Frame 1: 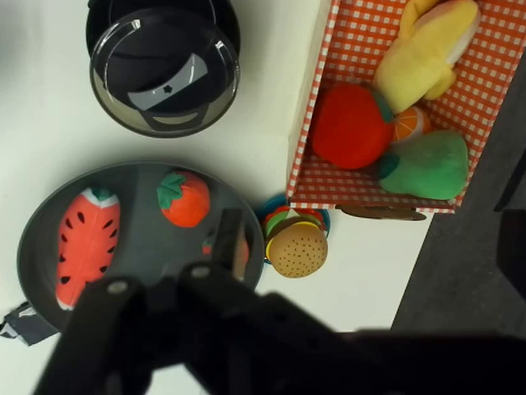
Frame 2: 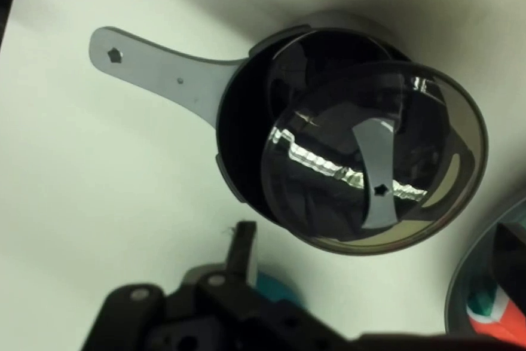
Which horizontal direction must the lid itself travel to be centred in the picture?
left
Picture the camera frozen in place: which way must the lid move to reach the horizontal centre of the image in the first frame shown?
right
